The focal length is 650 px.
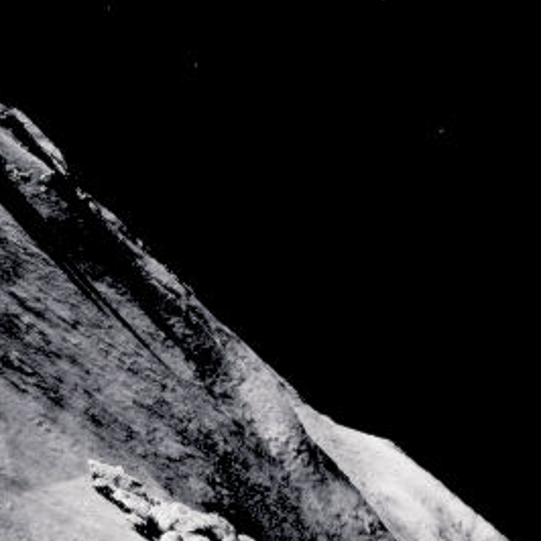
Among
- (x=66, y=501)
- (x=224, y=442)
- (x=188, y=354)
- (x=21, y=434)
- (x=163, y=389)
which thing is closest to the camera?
(x=66, y=501)

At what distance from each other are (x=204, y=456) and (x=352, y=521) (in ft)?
93.7

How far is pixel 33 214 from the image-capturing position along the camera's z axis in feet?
184

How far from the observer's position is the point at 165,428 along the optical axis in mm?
37154

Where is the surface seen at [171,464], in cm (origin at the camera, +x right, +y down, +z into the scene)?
(-494, 925, 3180)

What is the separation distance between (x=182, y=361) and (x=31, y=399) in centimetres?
4452

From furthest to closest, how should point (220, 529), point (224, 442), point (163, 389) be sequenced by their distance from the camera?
1. point (224, 442)
2. point (163, 389)
3. point (220, 529)

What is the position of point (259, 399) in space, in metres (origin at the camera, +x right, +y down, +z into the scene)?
(-1.77, 13.57, 71.75)

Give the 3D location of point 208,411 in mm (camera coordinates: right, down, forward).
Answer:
(-5304, 11139, 52937)

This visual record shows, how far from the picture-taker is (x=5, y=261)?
116ft

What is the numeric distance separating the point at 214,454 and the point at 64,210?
3271cm

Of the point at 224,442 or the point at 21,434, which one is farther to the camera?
the point at 224,442

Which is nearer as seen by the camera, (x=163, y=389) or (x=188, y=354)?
(x=163, y=389)

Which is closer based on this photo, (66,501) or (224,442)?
(66,501)

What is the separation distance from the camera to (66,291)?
43.0 m

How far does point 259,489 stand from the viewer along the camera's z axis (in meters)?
46.9

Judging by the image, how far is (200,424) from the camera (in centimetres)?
4635

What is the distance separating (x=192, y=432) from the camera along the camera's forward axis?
42.3 meters

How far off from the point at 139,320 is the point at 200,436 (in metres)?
19.3

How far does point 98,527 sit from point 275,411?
59937 millimetres

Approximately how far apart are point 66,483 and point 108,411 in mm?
13578

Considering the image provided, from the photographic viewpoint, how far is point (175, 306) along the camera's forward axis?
7509 cm

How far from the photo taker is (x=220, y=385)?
6732 cm
